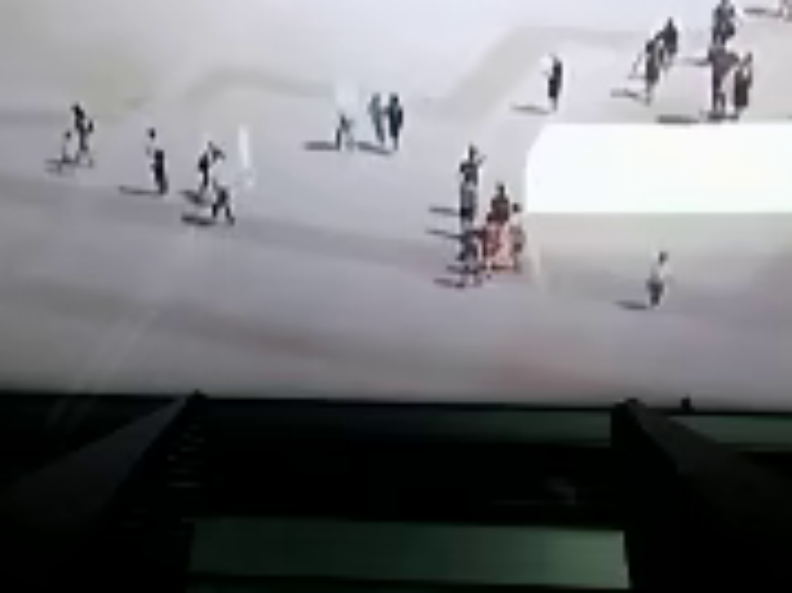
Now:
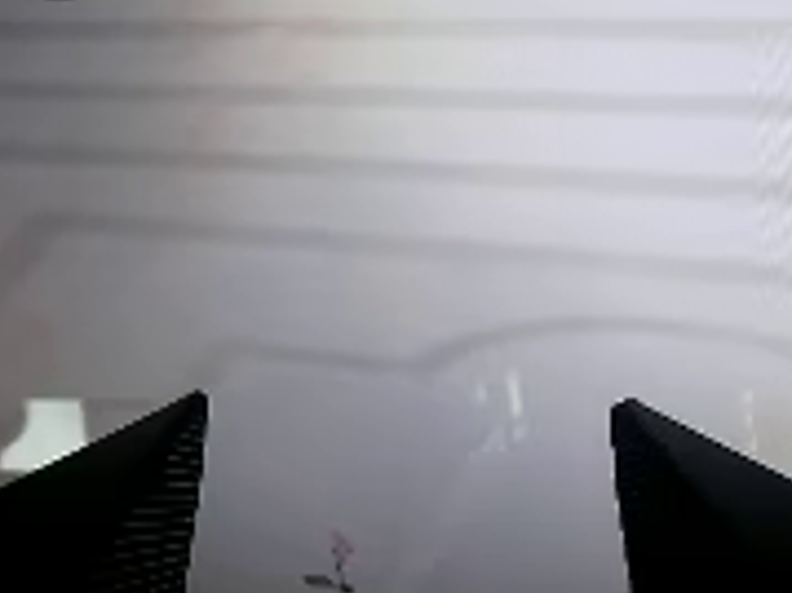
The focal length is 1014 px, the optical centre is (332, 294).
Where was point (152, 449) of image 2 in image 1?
on the gripper
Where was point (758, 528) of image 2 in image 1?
on the gripper
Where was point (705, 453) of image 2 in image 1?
on the gripper
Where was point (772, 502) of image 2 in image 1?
on the gripper
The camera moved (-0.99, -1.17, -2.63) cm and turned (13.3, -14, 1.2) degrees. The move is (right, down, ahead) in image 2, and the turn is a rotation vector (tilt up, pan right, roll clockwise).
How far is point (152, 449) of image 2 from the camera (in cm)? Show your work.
Match in image 1: it moves with the camera, so can't triangulate
Depth ≈ 15.2 cm
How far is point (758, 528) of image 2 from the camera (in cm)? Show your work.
Match in image 1: it moves with the camera, so can't triangulate
Depth ≈ 13.0 cm
